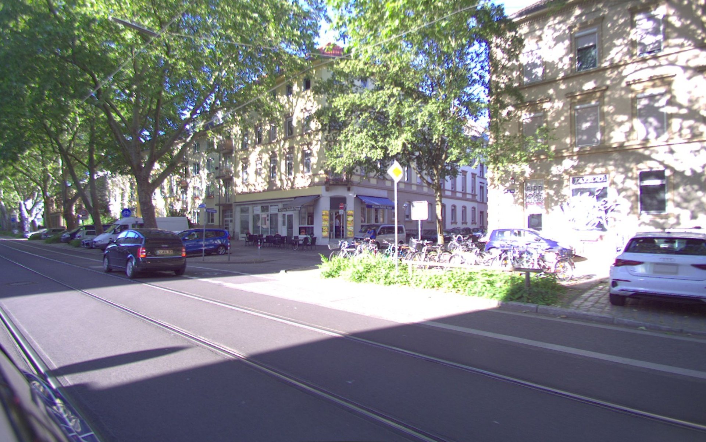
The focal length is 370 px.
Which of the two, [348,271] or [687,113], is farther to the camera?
[687,113]

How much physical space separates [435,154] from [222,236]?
48.4ft

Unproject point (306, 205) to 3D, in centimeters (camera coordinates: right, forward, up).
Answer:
(-356, 3202, 123)

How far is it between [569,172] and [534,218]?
20.5 feet

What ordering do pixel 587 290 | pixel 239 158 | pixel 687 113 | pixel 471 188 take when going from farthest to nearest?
pixel 471 188
pixel 239 158
pixel 687 113
pixel 587 290

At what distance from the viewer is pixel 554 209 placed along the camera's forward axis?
1850 cm

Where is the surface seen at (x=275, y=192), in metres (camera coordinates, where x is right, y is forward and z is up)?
(-6.58, 33.79, 2.41)

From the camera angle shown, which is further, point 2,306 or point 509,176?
point 509,176

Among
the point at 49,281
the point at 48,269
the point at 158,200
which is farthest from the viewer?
the point at 158,200

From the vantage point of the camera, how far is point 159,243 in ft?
35.4

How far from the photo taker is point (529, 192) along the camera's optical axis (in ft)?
63.9

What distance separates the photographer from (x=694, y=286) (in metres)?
5.87

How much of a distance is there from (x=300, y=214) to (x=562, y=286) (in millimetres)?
25097

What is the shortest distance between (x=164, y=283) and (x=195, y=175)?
38.0 metres

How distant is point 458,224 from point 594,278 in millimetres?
34548

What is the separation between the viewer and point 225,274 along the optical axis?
1258 cm

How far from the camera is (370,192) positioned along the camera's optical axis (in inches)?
1248

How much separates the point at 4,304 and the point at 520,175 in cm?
2056

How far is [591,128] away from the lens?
695 inches

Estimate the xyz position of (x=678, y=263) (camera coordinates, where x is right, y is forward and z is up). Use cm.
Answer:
(549, 610, -71)

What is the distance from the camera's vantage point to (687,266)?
19.8ft

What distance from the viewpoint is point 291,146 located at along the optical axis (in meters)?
32.4

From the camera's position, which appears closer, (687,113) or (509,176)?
(687,113)
